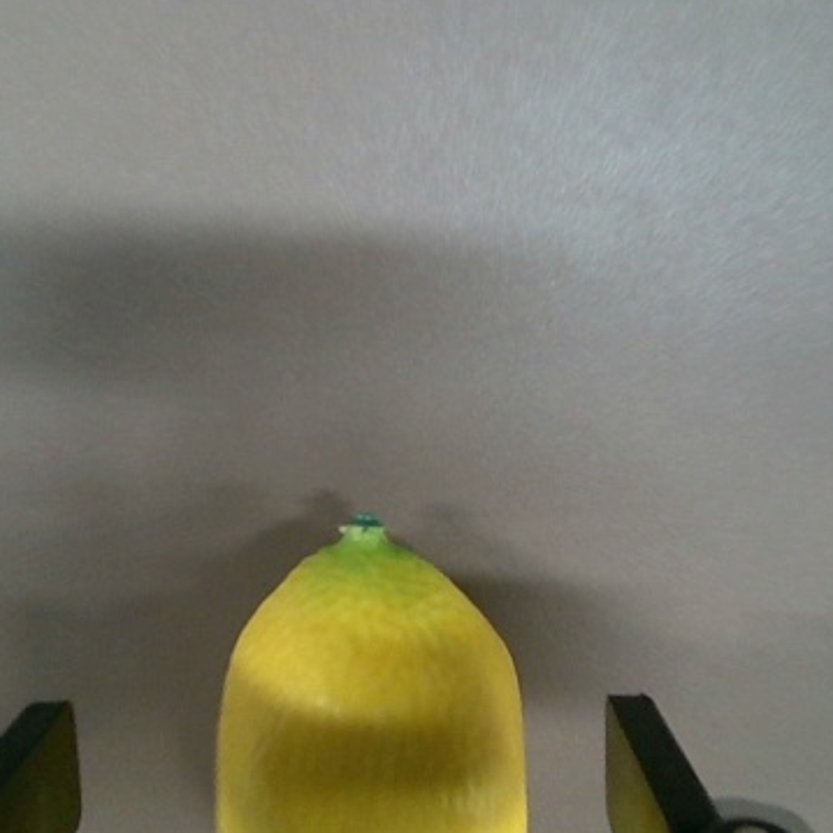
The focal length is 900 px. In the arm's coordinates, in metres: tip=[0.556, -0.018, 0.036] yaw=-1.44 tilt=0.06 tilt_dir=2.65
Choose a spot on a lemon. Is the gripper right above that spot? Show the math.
Lemon: at (367, 732)
Spot straight below the gripper: (343, 708)
Error right in the image ≈ 0.005 m
Error up in the image ≈ 0.008 m (measured in the arm's xy plane; from this camera angle, the point appears below the landing spot)
Image right, in the arm's axes = (cos(yaw), sin(yaw)) = (cos(-1.44), sin(-1.44)) = (0.130, -0.991)
Image up, in the arm's axes = (-sin(yaw), cos(yaw)) = (0.991, 0.130)
Move = error right × image right + error up × image up = 0.005 × (0.130, -0.991) + 0.008 × (0.991, 0.130) = (0.009, -0.004) m
Target = tip + move = (0.556, -0.018) + (0.009, -0.004) = (0.565, -0.022) m
Distance to move = √(0.009² + (-0.004)²) = 0.010 m
Lined up (within 0.02 m)? 0.010 < 0.02, so yes
